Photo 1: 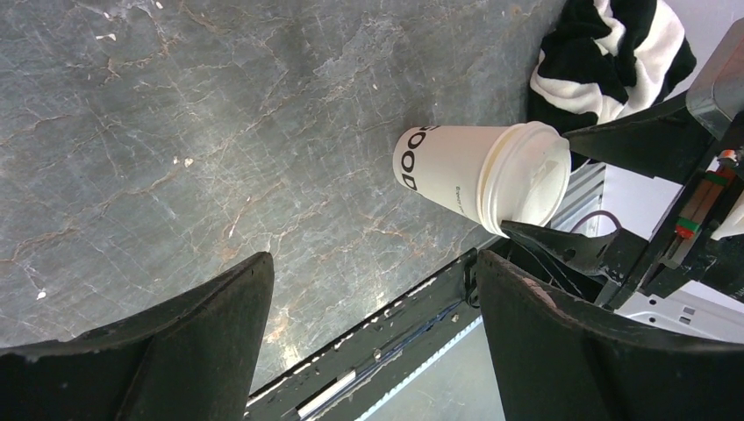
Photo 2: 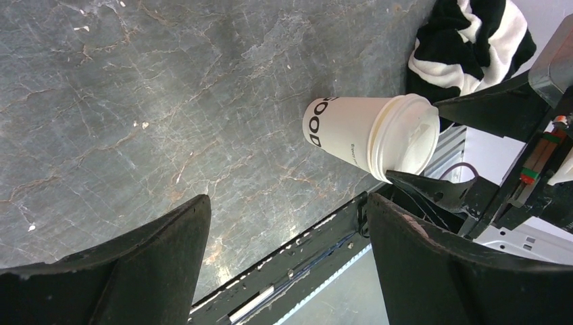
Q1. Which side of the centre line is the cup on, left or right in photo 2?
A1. Right

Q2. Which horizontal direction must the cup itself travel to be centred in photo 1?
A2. Left

